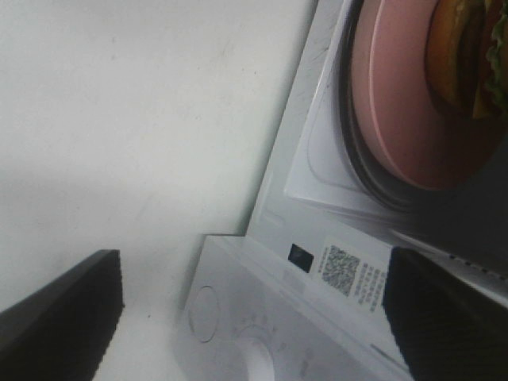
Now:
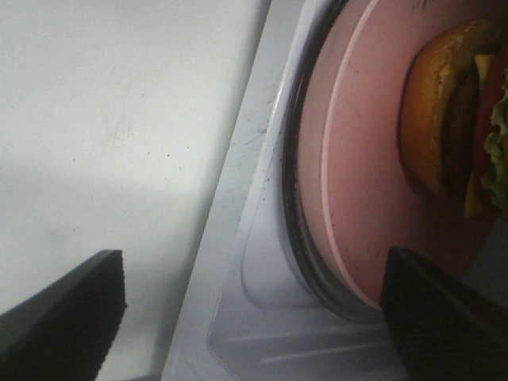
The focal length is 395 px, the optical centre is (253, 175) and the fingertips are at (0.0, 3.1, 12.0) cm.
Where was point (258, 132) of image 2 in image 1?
[322, 50]
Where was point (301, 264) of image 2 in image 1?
[351, 157]
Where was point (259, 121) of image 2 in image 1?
[323, 42]
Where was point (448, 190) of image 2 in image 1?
[461, 100]
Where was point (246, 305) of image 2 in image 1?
[310, 176]
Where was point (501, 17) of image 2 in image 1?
out of view
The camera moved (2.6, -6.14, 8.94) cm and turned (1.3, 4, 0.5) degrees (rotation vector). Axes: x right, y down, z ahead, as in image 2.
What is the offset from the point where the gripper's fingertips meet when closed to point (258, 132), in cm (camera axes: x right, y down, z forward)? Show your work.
Same point in image 1: (322, 50)
Lens distortion: small
With the camera's turn undone = (322, 50) rotated by (-1.3, -4, -0.5) degrees = (292, 60)
Shift in y = 60 - 132 = -72 px
Pixels from centre = 60 - 175 = -115 px
Depth = (focal length · move down - pixels from centre · move ahead) / shift = (395 · (-6.14) - (-115) · 8.94) / (-72) = (-2425.3 - (-1028.1)) / (-72) = -1397.2 / (-72) = 19.4 cm
Right of the camera = (x - centre x) · depth / focal length = (258 - 253) · 19.4 / 395 = 0.2 cm
Down from the camera = (y - centre y) · depth / focal length = (132 - 175) · 19.4 / 395 = -2.1 cm
From the fingertips = (right, down, depth) - fingertips = (0.2, -2.1, 19.4) - (0.0, 3.1, 12.0) = (0.2, -5.2, 7.4) cm
Between the fingers? no
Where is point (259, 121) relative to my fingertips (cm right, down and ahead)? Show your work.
Same point in image 1: (323, 42)
Lens distortion: small
With the camera's turn undone = (323, 42) rotated by (-1.3, -4, -0.5) degrees = (293, 53)
Shift in y = 53 - 121 = -68 px
Pixels from centre = 53 - 175 = -122 px
Depth = (focal length · move down - pixels from centre · move ahead) / shift = (395 · (-6.14) - (-122) · 8.94) / (-68) = (-2425.3 - (-1090.68)) / (-68) = -1334.62 / (-68) = 19.6 cm
Right of the camera = (x - centre x) · depth / focal length = (259 - 253) · 19.6 / 395 = 0.3 cm
Down from the camera = (y - centre y) · depth / focal length = (121 - 175) · 19.6 / 395 = -2.7 cm
From the fingertips = (right, down, depth) - fingertips = (0.3, -2.7, 19.6) - (0.0, 3.1, 12.0) = (0.3, -5.8, 7.6) cm
Between the fingers? no
